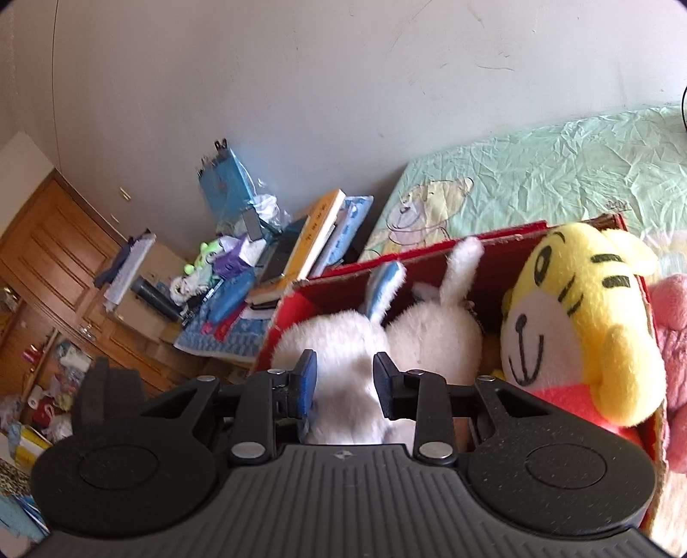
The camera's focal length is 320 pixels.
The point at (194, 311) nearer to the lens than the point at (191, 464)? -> No.
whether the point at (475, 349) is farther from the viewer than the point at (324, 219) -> No.
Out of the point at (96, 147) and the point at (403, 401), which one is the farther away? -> The point at (96, 147).
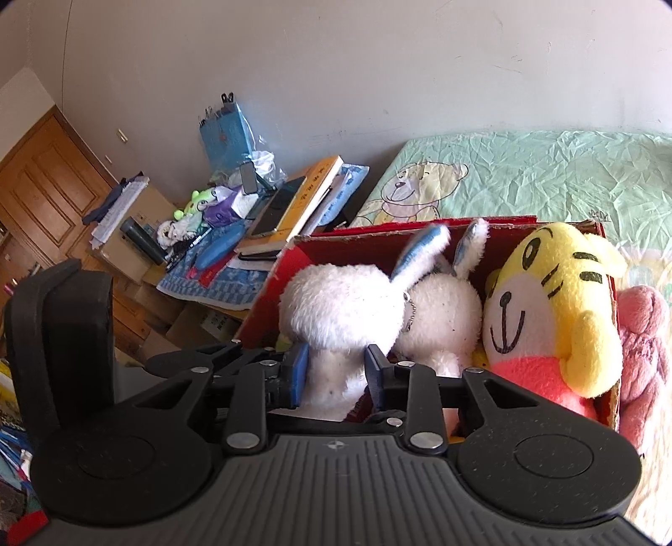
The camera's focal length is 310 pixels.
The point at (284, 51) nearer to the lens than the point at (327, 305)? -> No.
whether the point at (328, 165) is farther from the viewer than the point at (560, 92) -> Yes.
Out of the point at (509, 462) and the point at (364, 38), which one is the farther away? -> The point at (364, 38).
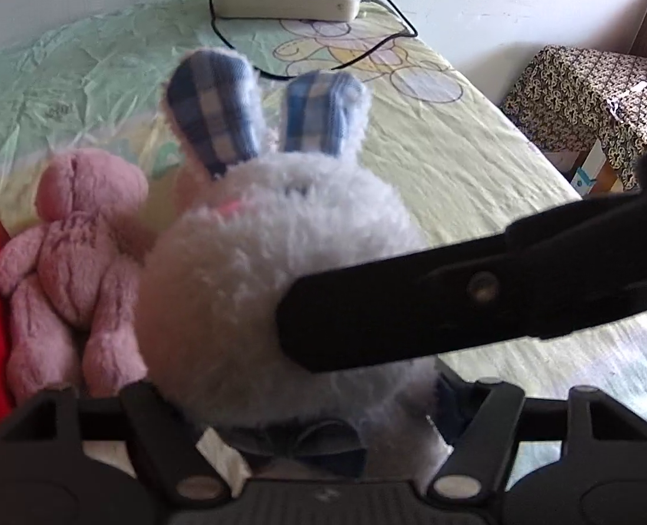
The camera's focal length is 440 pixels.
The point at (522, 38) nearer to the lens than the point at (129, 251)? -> No.
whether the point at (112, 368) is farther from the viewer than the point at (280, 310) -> Yes.
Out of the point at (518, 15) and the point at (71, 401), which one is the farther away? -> The point at (518, 15).
